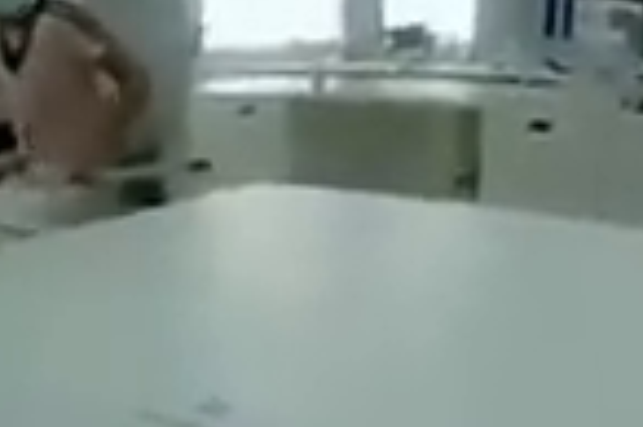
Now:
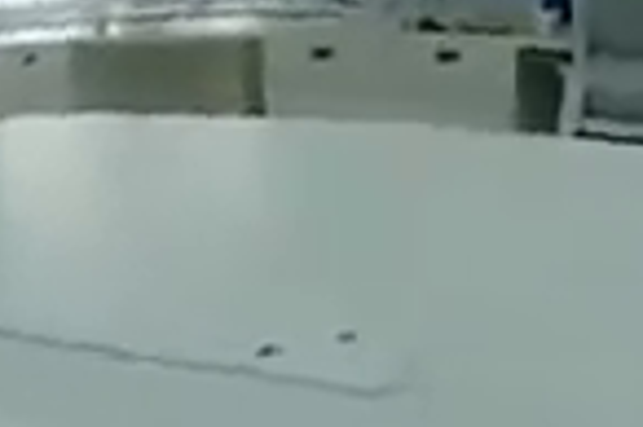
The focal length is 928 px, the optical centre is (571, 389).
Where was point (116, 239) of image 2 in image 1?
[376, 334]
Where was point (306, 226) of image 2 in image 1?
[571, 340]
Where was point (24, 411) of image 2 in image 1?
out of view
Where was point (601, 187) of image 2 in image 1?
out of view
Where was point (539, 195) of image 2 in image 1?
out of view
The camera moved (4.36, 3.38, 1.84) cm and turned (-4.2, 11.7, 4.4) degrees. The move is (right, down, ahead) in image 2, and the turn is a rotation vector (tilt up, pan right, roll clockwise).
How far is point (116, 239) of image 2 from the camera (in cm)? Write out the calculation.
Match in image 1: (376, 334)
Lens distortion: too large to triangulate
Depth ≈ 56.0 cm
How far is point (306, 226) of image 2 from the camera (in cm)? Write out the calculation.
Match in image 1: (571, 340)
Lens distortion: too large to triangulate
Depth ≈ 57.2 cm
